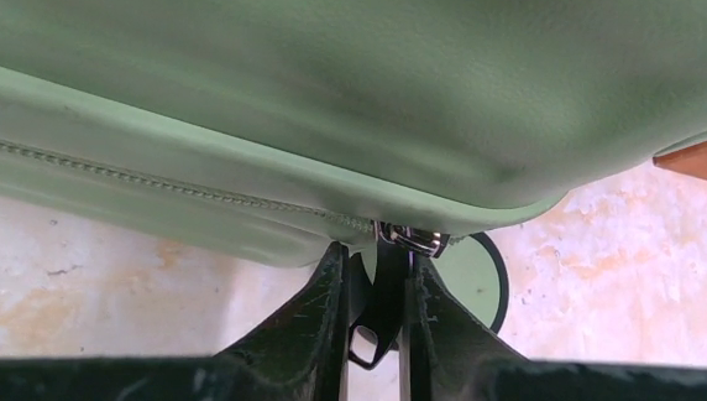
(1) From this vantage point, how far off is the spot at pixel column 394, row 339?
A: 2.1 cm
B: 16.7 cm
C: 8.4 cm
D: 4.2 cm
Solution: C
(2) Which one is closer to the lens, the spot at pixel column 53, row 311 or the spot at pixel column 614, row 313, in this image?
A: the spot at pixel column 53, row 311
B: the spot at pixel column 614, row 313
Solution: A
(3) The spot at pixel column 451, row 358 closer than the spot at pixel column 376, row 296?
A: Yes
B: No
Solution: A
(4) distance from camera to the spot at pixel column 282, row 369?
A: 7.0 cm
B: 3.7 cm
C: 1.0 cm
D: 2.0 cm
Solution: A
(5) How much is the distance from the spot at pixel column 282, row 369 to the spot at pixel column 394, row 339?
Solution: 2.1 cm
